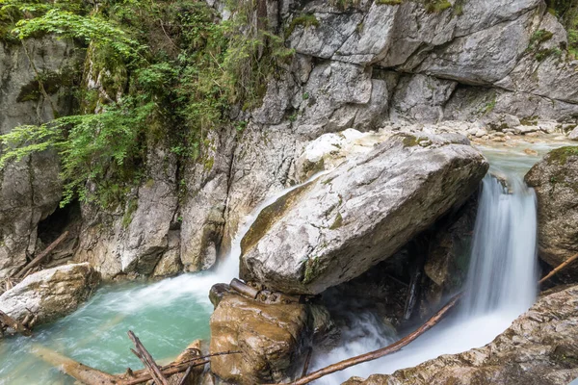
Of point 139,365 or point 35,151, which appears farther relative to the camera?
point 35,151

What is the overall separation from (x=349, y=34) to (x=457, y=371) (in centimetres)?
749

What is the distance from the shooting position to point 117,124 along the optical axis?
708 cm

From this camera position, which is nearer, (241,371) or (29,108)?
(241,371)

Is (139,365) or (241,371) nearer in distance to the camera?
(241,371)

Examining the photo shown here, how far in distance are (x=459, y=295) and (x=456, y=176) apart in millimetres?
2208

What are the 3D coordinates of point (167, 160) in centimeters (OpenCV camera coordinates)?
(-344, -91, 811)

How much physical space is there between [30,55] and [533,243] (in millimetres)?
11905

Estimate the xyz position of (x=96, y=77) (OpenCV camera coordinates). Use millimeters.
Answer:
(-5202, -3116, 7766)

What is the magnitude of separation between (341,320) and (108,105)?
766 centimetres

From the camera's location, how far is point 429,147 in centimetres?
435

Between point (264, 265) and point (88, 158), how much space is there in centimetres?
617

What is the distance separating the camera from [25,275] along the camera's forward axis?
7520 mm

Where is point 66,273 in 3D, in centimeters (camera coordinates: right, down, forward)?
(-526, 193, 679)

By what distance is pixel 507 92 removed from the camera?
26.4 ft

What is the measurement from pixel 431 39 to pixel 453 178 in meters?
5.47

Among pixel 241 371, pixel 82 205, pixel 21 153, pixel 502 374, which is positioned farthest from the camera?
pixel 82 205

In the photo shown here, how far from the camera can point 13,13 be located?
7309 mm

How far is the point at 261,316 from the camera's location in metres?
4.39

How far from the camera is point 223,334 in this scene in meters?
4.36

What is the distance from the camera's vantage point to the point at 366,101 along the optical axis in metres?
7.90

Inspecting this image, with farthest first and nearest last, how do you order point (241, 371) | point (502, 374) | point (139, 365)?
point (139, 365), point (241, 371), point (502, 374)

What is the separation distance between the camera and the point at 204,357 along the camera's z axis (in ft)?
13.8
